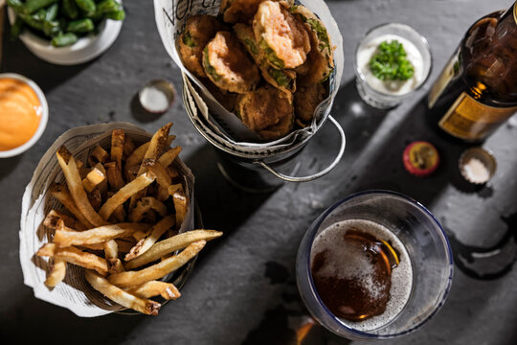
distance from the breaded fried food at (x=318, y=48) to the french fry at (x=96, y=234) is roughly 6 inches
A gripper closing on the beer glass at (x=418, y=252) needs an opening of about 4 inches.
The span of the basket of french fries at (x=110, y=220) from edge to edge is 4 inches.
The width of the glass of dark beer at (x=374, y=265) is 4 inches.
